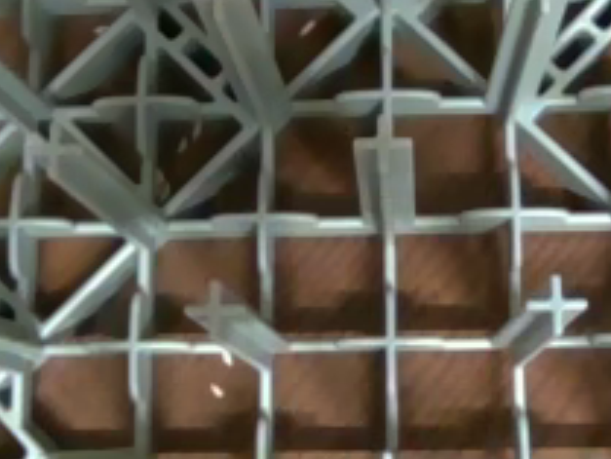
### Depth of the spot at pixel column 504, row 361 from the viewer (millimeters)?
290 mm.

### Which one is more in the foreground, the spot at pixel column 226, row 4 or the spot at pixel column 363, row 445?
The spot at pixel column 226, row 4.

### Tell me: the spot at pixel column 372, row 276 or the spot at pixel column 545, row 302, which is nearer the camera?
The spot at pixel column 545, row 302.

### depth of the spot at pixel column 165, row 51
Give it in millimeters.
310 mm.

